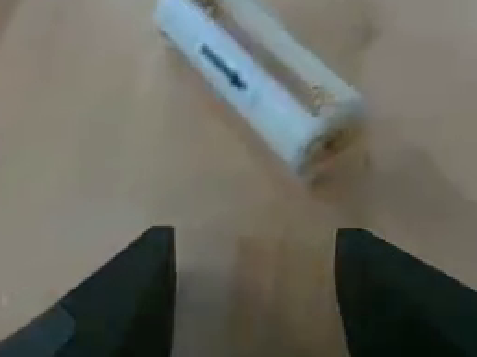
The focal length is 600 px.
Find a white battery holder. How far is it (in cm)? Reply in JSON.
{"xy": [259, 93], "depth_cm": 12.0}
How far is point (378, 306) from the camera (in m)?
0.086
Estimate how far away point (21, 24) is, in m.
0.152
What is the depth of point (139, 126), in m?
0.133
